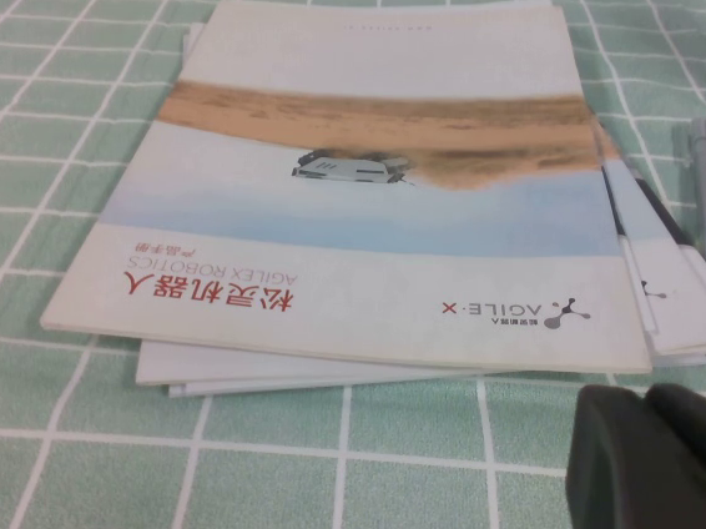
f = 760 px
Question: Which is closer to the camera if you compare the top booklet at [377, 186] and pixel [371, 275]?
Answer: pixel [371, 275]

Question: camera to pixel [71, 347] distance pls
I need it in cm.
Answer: 30.5 centimeters

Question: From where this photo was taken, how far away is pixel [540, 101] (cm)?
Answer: 41.7 centimeters

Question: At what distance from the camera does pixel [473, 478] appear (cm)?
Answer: 25.1 centimeters

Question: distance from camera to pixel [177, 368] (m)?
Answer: 0.285 meters

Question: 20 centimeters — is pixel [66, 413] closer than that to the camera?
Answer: no

